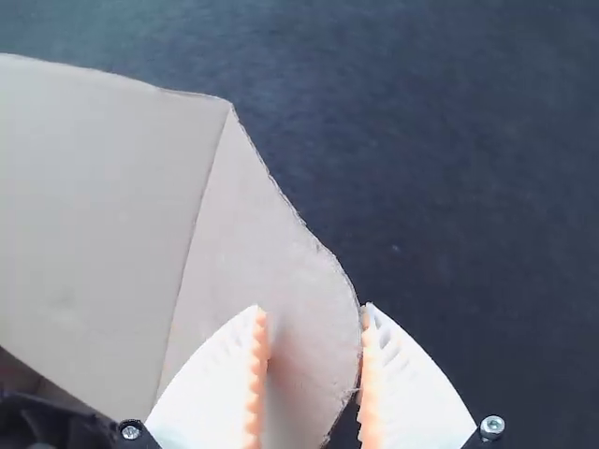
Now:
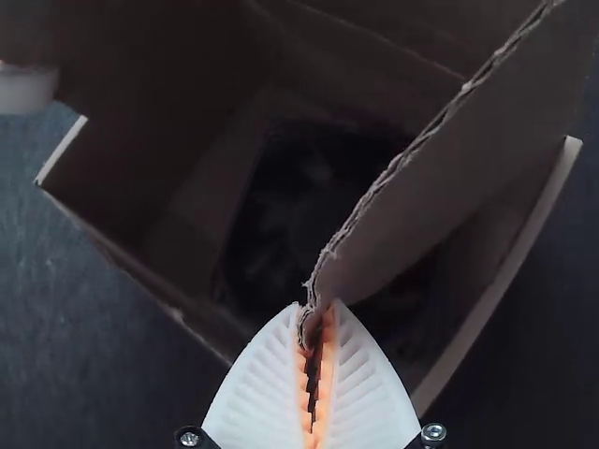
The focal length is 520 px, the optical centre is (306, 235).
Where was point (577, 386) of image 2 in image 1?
out of view
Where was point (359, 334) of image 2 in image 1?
moved
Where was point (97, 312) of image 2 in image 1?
out of view
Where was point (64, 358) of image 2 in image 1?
out of view
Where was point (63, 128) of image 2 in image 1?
out of view
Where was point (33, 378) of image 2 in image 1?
out of view
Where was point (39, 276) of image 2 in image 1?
out of view
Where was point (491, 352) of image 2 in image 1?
out of view
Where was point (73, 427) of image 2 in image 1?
out of view
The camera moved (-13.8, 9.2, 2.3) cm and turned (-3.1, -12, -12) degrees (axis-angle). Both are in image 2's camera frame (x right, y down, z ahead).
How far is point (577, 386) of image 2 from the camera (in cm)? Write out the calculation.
Same point in image 1: out of view, so can't triangulate
Depth ≈ 21.5 cm
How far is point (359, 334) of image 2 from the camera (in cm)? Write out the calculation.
Same point in image 1: it moved, so can't triangulate
Depth ≈ 13.2 cm
